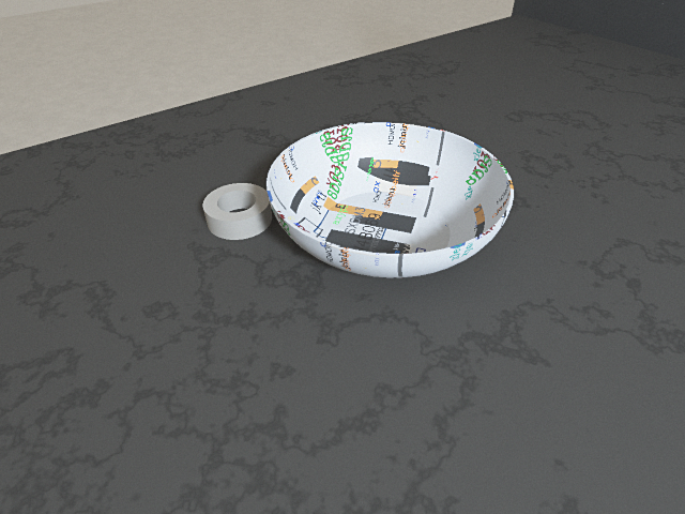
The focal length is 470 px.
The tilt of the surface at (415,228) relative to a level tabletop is 0 degrees.
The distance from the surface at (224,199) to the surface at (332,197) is 0.093 m.
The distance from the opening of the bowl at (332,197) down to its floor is 0.050 m.
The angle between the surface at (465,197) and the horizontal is 43 degrees.
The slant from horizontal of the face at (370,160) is 48 degrees.
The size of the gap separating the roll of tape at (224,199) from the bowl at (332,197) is 0.015 m.
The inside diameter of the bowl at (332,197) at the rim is 0.180 m.
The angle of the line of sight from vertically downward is 48 degrees.
